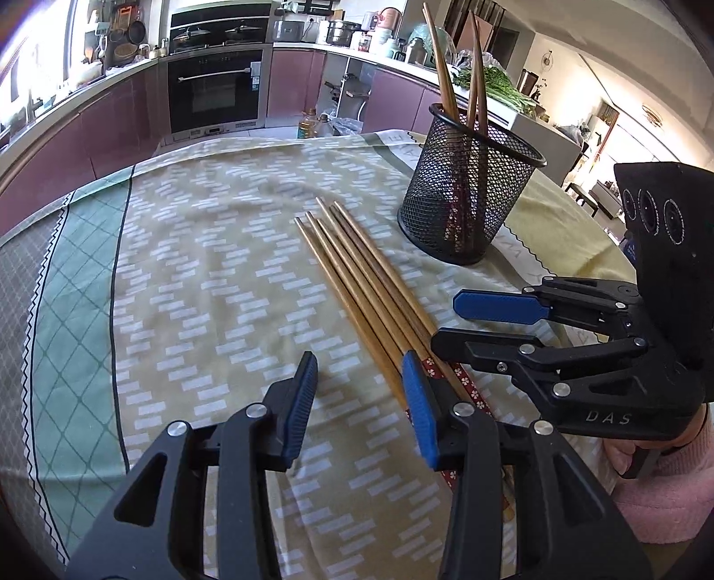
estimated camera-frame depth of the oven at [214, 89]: 148.3 cm
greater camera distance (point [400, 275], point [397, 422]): point [400, 275]
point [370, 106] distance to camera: 121.2 cm
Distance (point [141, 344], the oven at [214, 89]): 231.2 cm
